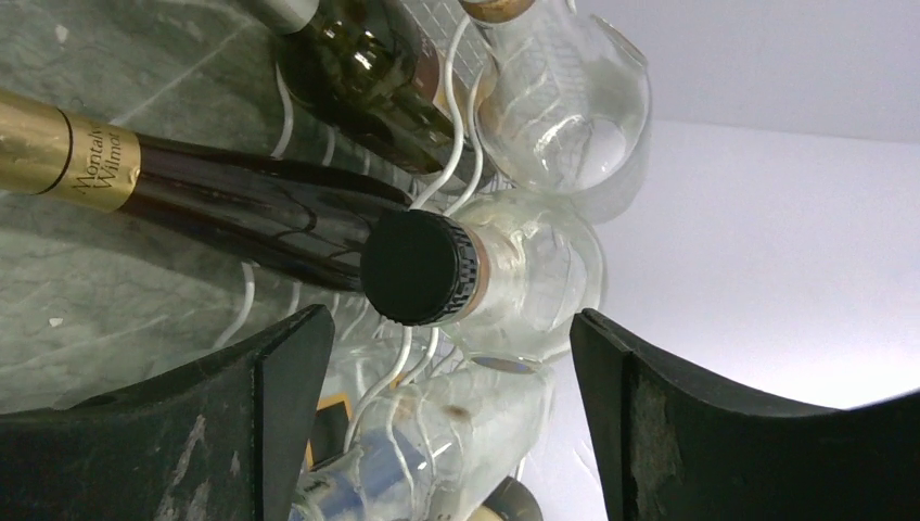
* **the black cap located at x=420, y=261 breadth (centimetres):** 2.8
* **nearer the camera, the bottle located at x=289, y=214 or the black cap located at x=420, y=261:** black cap
